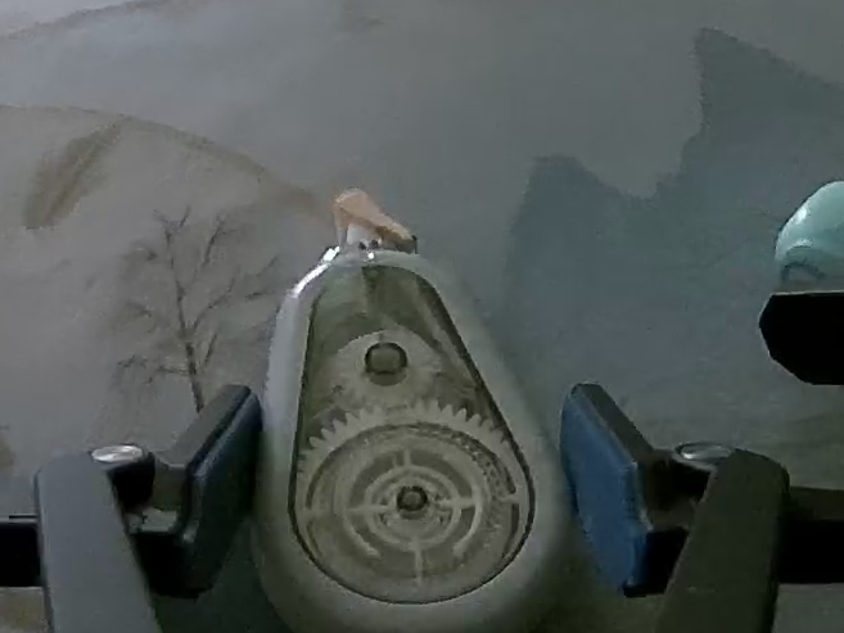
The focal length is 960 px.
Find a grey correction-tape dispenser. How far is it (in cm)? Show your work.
Pixel: (406, 464)
Opposite edges: (263, 424), (553, 449)
Apparent size = √((553 − 263)² + (449 − 424)²) = 291 px
Real size ≈ 4.5 cm
Depth = focal length × real size ÷ apparent size = 960 × 4.5 ÷ 291 = 14.8 cm
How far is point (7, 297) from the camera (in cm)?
19.1
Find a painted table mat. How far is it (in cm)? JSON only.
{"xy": [677, 40], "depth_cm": 24.6}
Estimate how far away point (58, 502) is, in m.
0.090
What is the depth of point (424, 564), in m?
0.130
